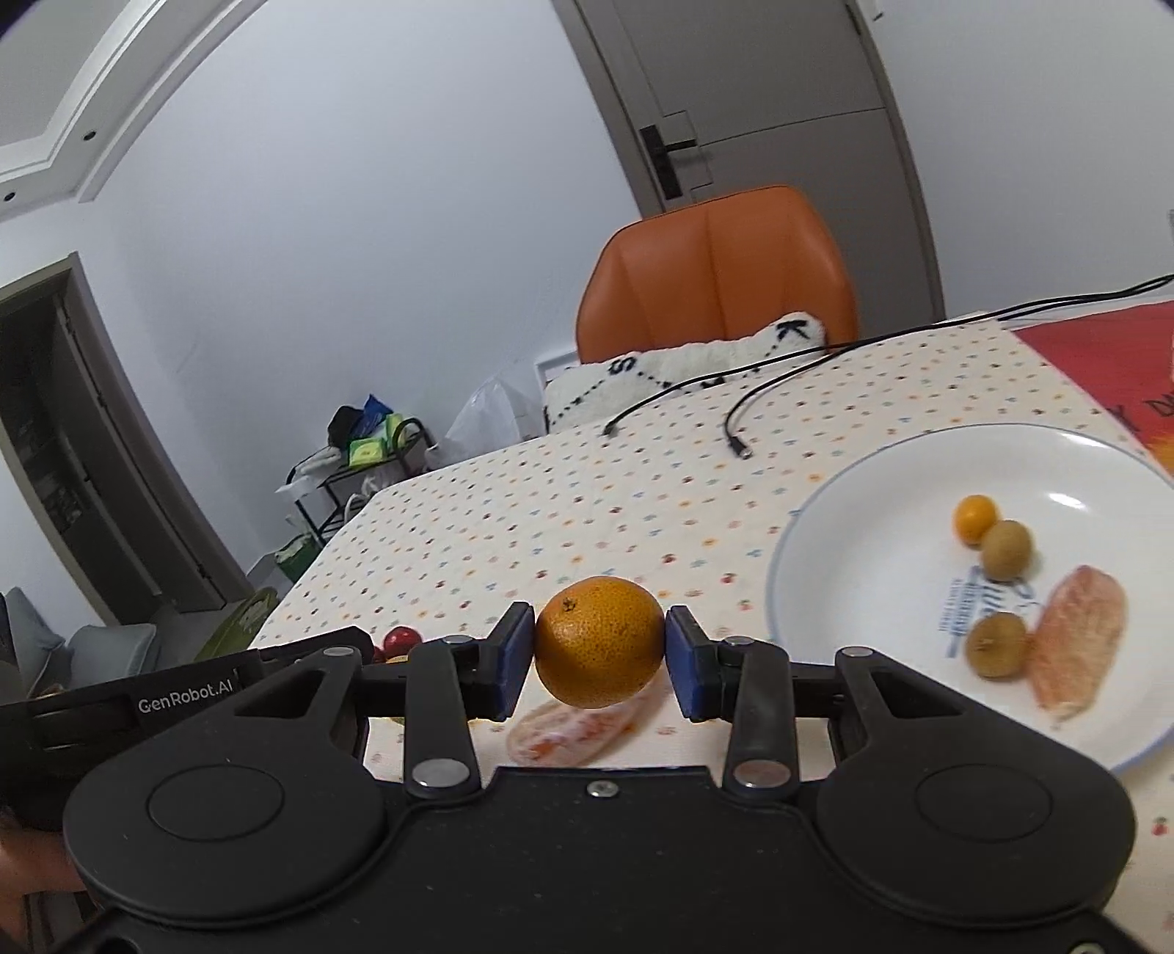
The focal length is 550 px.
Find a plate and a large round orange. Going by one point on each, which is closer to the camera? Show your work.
Plate: at (870, 564), depth ≈ 23.7 cm
Large round orange: at (601, 630), depth ≈ 12.5 cm
Depths: 12.5 < 23.7
Answer: large round orange
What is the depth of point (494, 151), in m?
1.451
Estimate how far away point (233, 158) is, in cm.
148.1
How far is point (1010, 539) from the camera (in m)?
0.188
